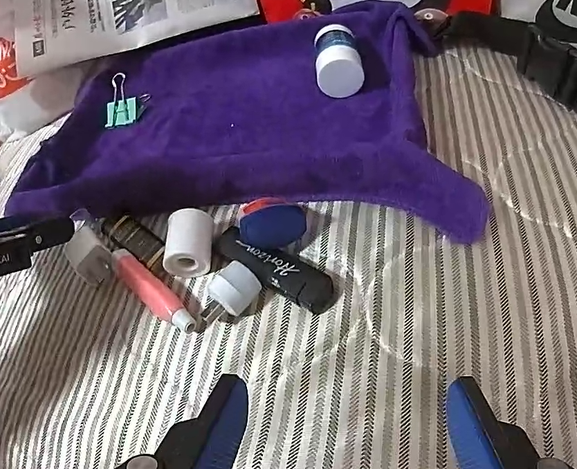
[request] Compare the depth of the spot at (414, 10) and the spot at (333, 414); which is closer to the camera? Answer in a sentence.
[reply] The spot at (333, 414) is nearer the lens.
[request] Compare the depth of the spot at (7, 408) and the spot at (55, 18); which is closer to the camera? Answer in a sentence.
[reply] The spot at (7, 408) is nearer the lens.
[request] Compare the depth of the spot at (469, 254) and the spot at (202, 76); which is closer to the camera? Answer in a sentence.
[reply] The spot at (469, 254) is nearer the lens.
[request] Could you tell me how far apart the spot at (414, 10) and the spot at (55, 18) really are (cm)? Round it. Answer in a sentence.
[reply] My estimate is 37 cm.
[request] Tell me the distance from the viewpoint to the spot at (568, 79). Measure in cm. Round it. Tell me briefly.
[reply] Roughly 25 cm from the viewpoint.
[request] What's the spatial distance between the spot at (568, 79) and the spot at (469, 254) (cm)? Round it. Tell me briefly.
[reply] Around 17 cm.
